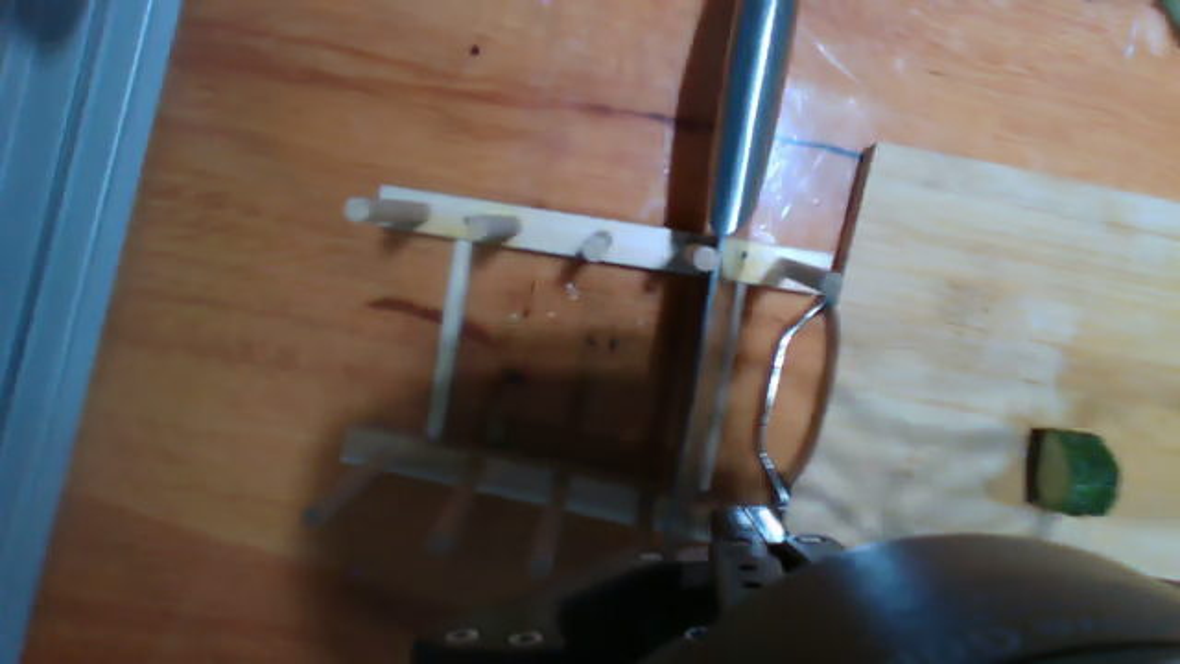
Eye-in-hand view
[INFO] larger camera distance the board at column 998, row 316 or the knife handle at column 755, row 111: the board
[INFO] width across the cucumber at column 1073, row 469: 4.2 cm
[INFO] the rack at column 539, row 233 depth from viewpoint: 38.7 cm
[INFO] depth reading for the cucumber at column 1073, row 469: 36.2 cm
